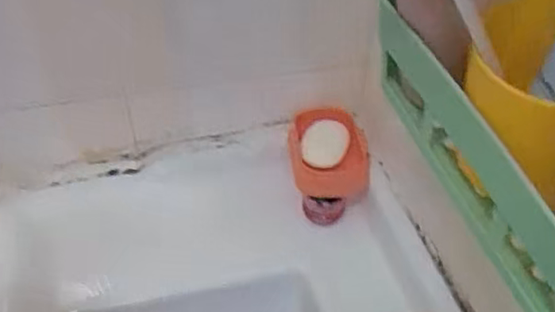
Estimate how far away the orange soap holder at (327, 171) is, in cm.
71.4
